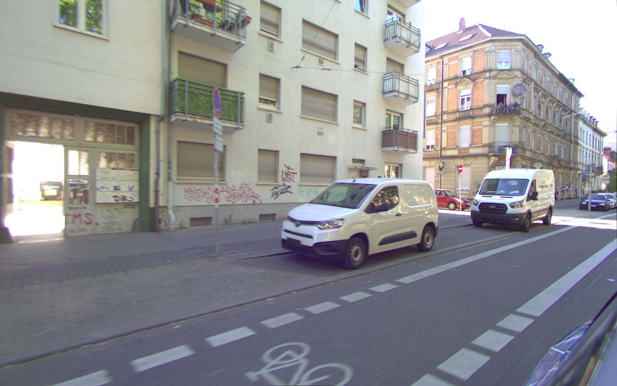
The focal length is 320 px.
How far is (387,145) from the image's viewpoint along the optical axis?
653 inches

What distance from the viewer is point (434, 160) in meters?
34.5

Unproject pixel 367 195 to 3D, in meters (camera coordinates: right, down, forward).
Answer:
(1.29, 0.11, 6.55)

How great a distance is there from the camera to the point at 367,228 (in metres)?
6.47

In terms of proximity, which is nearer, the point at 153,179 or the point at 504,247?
the point at 504,247

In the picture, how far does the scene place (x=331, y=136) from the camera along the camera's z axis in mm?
14390

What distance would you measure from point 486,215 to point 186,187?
1144cm

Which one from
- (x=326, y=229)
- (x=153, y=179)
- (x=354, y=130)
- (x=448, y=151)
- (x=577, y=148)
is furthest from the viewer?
(x=577, y=148)

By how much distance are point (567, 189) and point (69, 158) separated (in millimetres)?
54486

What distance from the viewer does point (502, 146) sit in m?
29.5

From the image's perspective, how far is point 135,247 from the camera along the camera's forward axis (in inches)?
284

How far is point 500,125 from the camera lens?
30200 mm

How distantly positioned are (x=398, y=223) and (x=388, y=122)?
11.5 meters

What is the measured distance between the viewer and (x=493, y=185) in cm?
1450

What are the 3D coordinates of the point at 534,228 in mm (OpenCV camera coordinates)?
(9282, 1531, 12874)

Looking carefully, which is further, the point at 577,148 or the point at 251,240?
the point at 577,148

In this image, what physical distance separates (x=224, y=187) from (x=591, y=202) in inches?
1234

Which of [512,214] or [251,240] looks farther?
[512,214]

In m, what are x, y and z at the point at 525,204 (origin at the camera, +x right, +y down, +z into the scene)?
(8.45, 0.56, 12.17)

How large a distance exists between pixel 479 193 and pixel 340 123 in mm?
6633

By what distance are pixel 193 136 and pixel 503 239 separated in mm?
10377

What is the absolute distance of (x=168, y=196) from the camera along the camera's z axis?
32.5ft

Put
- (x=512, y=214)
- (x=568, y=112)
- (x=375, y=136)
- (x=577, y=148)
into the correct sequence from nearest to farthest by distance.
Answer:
(x=512, y=214) → (x=375, y=136) → (x=568, y=112) → (x=577, y=148)
